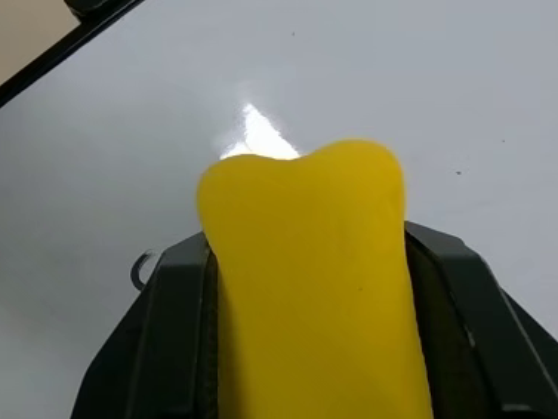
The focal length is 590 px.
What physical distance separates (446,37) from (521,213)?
0.133ft

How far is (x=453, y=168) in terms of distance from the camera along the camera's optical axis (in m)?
0.115

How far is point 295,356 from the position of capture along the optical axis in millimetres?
82

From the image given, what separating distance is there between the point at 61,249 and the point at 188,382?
6.2cm

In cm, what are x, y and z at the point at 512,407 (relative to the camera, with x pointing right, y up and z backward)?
(2.4, -2.1, -6.2)

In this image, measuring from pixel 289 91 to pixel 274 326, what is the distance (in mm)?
58

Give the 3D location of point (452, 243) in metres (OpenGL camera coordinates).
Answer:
(0.026, -0.005, -0.088)

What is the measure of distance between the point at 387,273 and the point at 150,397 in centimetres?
4.0

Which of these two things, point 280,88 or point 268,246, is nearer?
point 268,246

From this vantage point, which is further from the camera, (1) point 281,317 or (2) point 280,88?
(2) point 280,88

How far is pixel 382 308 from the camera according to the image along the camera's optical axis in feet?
0.277

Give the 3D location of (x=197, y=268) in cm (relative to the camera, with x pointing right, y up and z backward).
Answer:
(-1.1, -0.8, -8.2)

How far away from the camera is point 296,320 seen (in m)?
0.084

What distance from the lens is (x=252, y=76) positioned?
0.124 metres

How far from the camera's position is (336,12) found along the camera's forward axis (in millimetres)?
127

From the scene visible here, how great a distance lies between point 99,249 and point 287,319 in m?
0.048

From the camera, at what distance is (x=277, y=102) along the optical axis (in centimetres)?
12.2

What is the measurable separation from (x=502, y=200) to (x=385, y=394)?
0.166 feet

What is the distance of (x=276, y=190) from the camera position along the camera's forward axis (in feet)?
0.306

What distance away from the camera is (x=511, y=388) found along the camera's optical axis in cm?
6.4
